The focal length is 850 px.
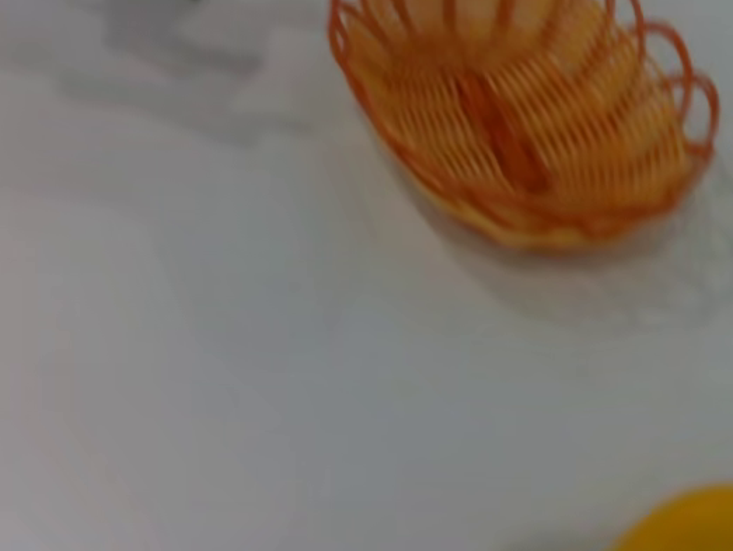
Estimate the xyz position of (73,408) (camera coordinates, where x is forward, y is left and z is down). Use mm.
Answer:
(290, 97, 44)

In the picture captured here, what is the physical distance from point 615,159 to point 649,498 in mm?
141

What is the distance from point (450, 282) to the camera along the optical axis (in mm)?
313

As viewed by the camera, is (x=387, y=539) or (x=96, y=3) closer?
(x=387, y=539)

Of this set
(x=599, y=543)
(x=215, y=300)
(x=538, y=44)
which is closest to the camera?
(x=599, y=543)

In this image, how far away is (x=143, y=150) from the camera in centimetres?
36.5

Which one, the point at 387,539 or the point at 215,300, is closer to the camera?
the point at 387,539

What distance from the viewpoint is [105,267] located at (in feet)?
1.07

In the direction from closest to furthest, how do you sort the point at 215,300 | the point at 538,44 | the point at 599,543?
the point at 599,543, the point at 215,300, the point at 538,44

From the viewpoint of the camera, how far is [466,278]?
1.029ft

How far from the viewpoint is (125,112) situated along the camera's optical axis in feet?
1.25

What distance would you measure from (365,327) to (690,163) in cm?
14.5

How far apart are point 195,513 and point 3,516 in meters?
0.06

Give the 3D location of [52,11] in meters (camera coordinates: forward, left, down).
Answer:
(0.434, 0.157, -0.132)

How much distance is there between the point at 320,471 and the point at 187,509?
0.04 m

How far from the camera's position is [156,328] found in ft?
1.01

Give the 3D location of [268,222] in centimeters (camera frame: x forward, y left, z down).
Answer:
(33.6, 3.9, -2.1)

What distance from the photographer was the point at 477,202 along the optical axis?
29.8cm

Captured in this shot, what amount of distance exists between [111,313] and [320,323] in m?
0.08

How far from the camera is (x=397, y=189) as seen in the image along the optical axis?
344mm

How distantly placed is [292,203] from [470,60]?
0.11 metres

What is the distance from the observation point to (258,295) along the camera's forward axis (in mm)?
314
